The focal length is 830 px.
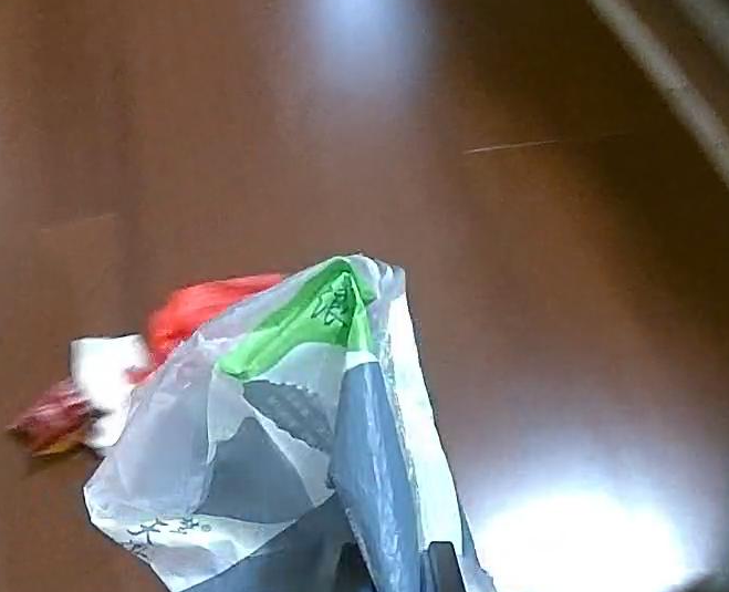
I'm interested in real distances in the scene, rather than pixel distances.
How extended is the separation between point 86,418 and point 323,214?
221 mm

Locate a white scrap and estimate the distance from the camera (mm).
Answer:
[106, 360], 496 mm

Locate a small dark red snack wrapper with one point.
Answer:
[56,423]

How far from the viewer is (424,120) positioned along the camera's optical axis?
0.660 m

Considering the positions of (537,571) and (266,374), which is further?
(537,571)

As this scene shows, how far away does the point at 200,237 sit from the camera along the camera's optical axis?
573 millimetres

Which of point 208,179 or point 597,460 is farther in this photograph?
point 208,179

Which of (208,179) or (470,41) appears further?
(470,41)

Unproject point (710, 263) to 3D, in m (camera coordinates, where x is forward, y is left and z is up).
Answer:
(0.586, -0.257, 0.027)

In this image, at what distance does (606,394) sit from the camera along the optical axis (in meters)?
0.511

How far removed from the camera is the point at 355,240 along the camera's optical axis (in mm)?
579

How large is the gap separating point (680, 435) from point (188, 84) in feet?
1.541

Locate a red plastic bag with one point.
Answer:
(200, 304)

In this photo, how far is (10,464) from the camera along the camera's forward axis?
463 mm

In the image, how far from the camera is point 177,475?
0.444 ft

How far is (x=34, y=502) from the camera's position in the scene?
1.477 ft

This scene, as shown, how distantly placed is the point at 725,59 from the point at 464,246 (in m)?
0.314

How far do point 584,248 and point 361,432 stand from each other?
49.5 cm

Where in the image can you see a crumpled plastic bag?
[283,426]

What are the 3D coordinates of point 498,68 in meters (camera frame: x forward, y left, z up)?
(0.711, -0.115, 0.202)

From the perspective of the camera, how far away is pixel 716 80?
66.1 centimetres
